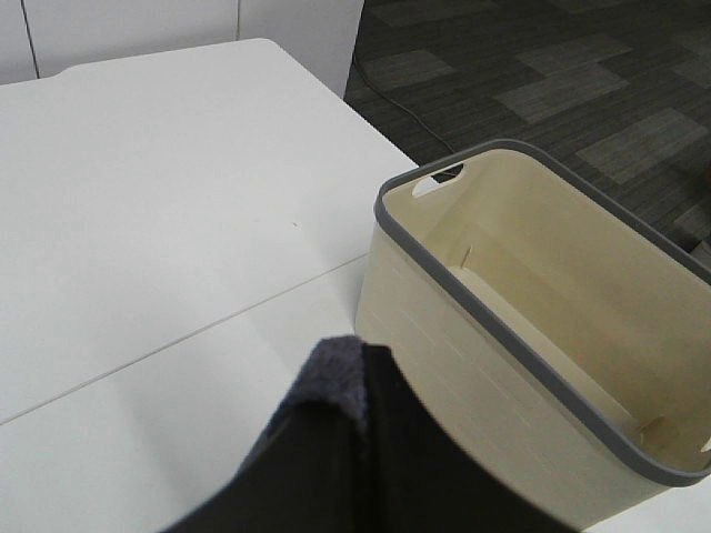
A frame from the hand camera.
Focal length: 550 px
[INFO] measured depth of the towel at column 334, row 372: 10.2 cm
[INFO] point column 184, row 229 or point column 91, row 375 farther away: Point column 184, row 229
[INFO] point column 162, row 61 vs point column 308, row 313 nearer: Point column 308, row 313
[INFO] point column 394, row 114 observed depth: 246.4 cm
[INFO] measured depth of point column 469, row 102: 266.5 cm
